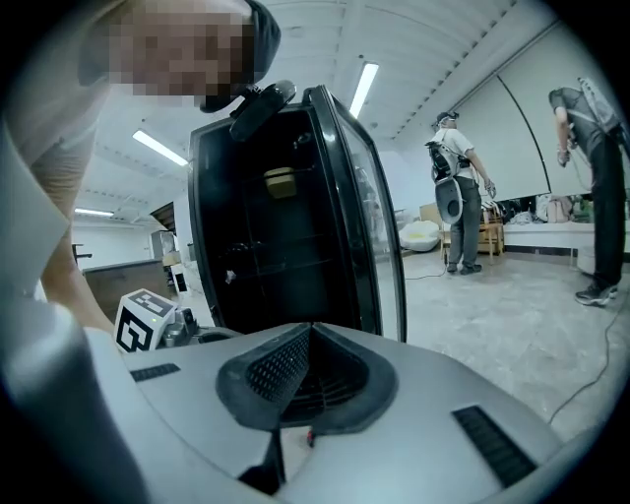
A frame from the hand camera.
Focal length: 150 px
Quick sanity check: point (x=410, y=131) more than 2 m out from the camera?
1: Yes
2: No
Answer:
1
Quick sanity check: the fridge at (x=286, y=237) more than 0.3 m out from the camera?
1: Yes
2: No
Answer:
1
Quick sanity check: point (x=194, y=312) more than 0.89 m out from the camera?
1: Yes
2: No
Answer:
1
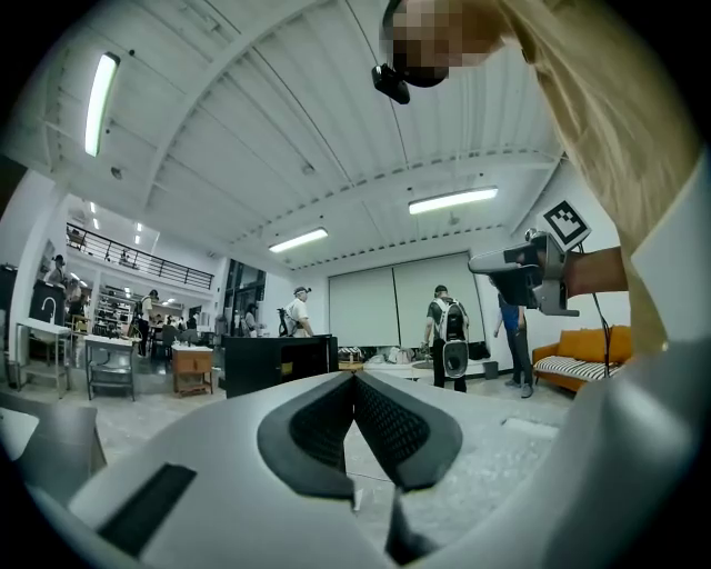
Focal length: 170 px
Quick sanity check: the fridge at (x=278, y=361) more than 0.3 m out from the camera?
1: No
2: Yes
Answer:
2
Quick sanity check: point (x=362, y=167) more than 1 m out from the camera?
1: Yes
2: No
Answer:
1
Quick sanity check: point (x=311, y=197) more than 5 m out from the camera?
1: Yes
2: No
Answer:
2
